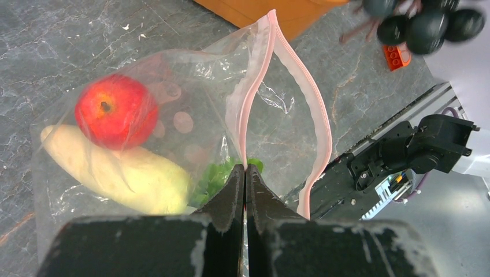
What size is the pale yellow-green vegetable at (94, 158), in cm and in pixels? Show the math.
True size ≈ 20.4 cm
Opposite edges: (40, 135), (187, 200)
Size in the image = √((187 − 40)² + (200 − 135)²) = 161 px
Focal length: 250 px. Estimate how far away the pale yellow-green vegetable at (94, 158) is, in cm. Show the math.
Depth = focal length × true size ÷ size in the image = 250 × 20.4 ÷ 161 = 31.7 cm
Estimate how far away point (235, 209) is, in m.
0.08
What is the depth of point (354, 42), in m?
0.53
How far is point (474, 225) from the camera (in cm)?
58.1
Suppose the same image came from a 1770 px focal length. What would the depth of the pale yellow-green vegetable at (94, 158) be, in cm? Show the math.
Depth = focal length × true size ÷ size in the image = 1770 × 20.4 ÷ 161 = 224.3 cm
